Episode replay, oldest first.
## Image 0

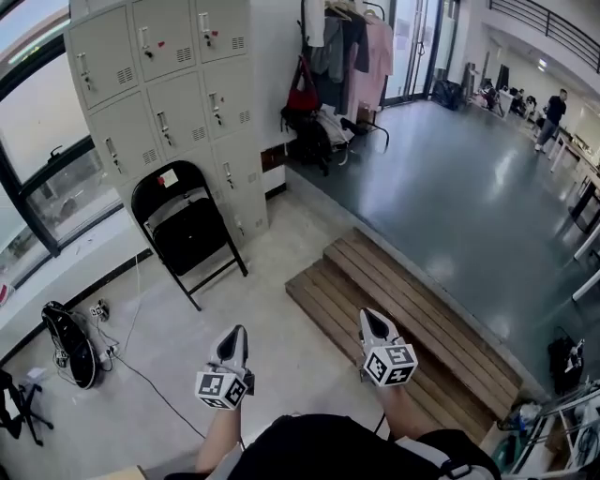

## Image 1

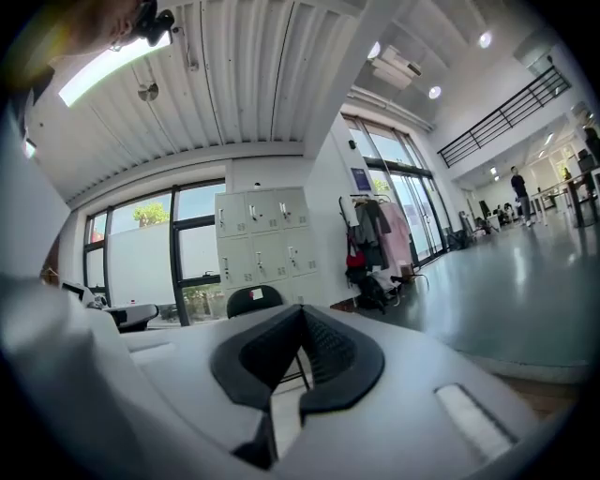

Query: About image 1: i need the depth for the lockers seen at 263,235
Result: about 1.24 meters
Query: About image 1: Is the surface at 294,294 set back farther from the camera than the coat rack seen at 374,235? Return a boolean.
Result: false
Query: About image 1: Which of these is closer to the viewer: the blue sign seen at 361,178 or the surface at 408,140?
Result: the blue sign seen at 361,178
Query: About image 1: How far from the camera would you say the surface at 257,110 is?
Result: about 1.37 meters
